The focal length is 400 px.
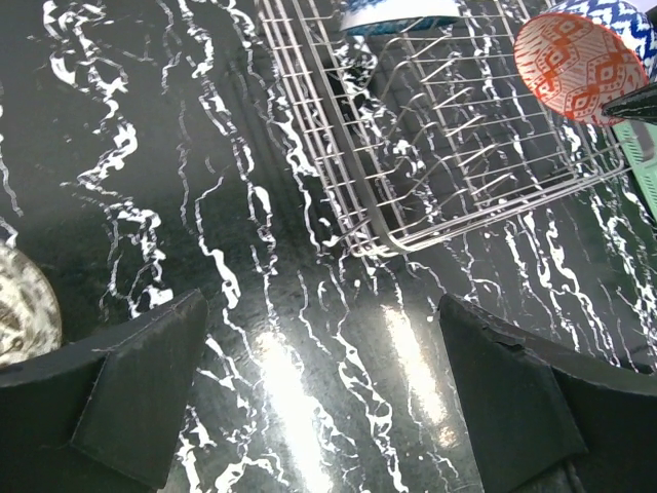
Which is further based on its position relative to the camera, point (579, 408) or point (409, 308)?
point (409, 308)

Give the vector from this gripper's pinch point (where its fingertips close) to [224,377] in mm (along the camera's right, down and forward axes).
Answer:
(-84, 84, 176)

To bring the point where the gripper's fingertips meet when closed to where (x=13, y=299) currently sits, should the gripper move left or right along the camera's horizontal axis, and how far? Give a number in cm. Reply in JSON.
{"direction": "left", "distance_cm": 18.3}

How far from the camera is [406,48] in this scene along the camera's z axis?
0.50 m

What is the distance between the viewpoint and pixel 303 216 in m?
0.39

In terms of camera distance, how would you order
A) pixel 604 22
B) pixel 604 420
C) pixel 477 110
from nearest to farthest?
pixel 604 420
pixel 604 22
pixel 477 110

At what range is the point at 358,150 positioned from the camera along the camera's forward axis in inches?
17.01

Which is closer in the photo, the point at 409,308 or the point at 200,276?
the point at 200,276

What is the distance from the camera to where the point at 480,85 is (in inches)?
21.21

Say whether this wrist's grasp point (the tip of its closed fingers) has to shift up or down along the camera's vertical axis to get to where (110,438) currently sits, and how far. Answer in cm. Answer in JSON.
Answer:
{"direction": "down", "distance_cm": 2.1}

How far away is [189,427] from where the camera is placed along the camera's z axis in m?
0.31

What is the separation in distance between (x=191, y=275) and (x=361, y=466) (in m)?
0.22

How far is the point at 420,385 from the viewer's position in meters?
0.40

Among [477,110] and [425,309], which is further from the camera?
[477,110]

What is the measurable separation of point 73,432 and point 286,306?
288 mm

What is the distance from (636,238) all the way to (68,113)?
740 mm

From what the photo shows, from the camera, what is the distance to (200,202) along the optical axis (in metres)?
0.35

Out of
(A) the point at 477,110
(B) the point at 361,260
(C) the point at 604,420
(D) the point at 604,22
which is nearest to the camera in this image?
(C) the point at 604,420

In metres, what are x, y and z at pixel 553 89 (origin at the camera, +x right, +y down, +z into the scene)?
(0.203, -0.145, 0.358)

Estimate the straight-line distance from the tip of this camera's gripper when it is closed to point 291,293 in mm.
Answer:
219

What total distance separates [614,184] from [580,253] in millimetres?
160

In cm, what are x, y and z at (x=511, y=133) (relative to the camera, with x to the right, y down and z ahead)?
(24.7, -15.9, 54.1)

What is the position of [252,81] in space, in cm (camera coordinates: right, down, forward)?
(-7.8, -16.9, 40.0)

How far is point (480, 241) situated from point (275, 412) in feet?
0.99

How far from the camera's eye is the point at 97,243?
31.1cm

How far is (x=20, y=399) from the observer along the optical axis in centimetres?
6.0

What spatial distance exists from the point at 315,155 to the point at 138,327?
323mm
